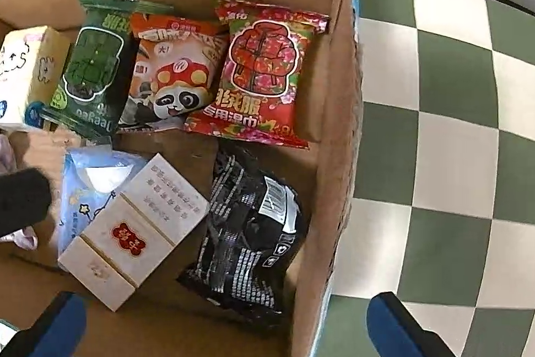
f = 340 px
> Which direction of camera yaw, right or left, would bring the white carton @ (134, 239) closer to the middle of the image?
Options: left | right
left
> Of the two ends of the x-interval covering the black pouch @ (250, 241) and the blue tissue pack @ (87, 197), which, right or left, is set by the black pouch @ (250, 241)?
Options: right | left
right
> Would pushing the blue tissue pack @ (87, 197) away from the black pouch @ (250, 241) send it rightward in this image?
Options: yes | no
no
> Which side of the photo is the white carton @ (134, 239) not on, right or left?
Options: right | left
right
